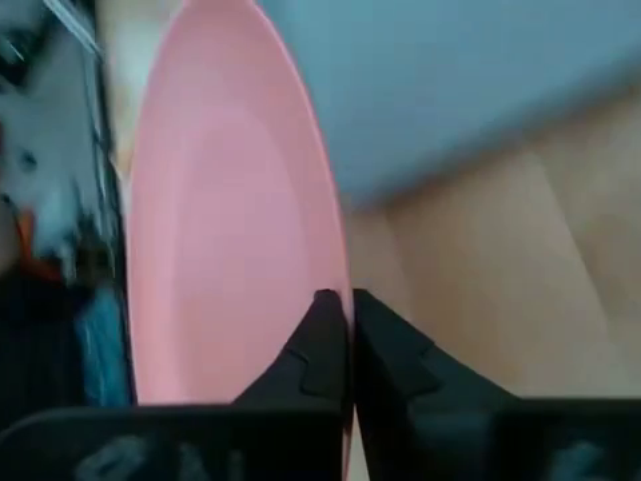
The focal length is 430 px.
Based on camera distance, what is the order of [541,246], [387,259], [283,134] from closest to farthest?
[283,134] < [541,246] < [387,259]

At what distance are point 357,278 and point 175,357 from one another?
13.6 centimetres

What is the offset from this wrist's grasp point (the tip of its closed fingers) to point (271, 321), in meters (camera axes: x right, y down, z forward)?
(-0.024, 0.009, 0.041)

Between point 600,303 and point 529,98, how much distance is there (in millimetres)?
112

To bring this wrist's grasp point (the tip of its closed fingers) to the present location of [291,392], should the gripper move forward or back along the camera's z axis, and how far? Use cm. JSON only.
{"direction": "back", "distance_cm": 5.0}

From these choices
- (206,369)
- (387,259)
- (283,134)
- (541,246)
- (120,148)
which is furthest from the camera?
(120,148)

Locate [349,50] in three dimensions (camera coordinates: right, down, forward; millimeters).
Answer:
(21, -138, 314)

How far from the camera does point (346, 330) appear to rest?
0.085m

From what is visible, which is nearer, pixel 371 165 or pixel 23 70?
pixel 371 165

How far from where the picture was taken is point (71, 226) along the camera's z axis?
1.600 feet

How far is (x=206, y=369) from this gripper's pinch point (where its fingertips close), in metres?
0.101

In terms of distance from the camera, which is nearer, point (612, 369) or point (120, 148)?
point (612, 369)

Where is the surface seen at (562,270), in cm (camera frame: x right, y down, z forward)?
(12.3, 1.5, 22.2)

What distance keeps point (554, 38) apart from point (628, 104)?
0.172 ft

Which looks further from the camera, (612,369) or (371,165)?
(371,165)

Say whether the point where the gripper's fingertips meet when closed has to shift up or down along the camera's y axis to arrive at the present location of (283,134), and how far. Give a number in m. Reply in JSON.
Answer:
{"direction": "up", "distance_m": 0.054}

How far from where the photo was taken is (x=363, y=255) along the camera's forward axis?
29.6 centimetres

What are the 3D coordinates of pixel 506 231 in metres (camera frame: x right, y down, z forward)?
(0.102, -0.005, 0.240)

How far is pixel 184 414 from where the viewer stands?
3.4 cm

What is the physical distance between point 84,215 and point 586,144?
50.9 cm

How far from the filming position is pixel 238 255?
17.1cm

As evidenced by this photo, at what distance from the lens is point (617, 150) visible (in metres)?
0.211

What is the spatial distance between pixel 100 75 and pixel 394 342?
0.626 m

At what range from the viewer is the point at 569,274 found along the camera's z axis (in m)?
0.220

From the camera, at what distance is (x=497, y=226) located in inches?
9.57

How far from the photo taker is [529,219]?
23.3 centimetres

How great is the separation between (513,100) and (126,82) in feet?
1.510
